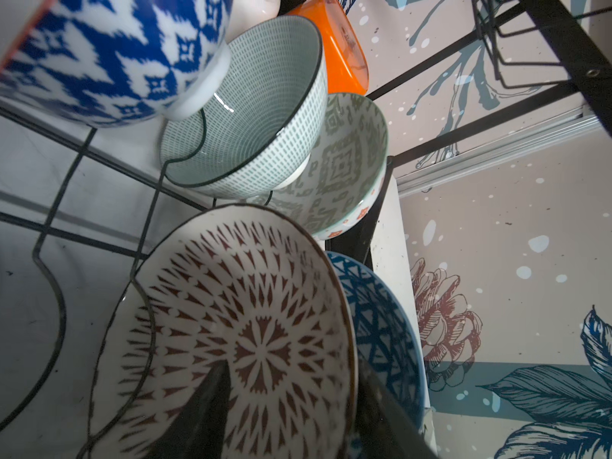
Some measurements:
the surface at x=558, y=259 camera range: 20 in
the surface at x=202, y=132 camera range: 7 in
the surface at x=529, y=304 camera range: 20 in
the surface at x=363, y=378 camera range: 3 in
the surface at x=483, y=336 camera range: 21 in
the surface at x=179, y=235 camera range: 5 in
